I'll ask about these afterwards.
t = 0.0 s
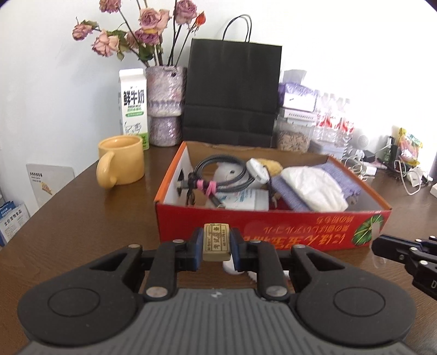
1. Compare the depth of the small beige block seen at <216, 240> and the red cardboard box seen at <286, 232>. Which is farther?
the red cardboard box
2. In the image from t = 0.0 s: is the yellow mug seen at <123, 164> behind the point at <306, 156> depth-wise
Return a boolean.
false
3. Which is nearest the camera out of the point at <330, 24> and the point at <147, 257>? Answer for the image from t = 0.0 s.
the point at <147, 257>
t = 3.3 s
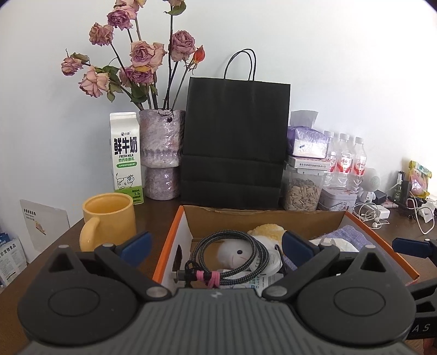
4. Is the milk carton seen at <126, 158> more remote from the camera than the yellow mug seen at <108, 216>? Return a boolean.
true
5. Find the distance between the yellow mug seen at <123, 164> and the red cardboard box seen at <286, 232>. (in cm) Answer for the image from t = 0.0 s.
roughly 30.5 cm
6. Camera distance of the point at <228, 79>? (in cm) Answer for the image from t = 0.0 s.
roughly 50.7 cm
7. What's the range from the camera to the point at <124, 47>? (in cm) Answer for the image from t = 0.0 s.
roughly 42.2 cm
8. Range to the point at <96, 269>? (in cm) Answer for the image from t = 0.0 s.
roughly 7.1 cm
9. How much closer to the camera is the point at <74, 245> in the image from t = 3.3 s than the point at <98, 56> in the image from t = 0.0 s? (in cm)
25.8 cm
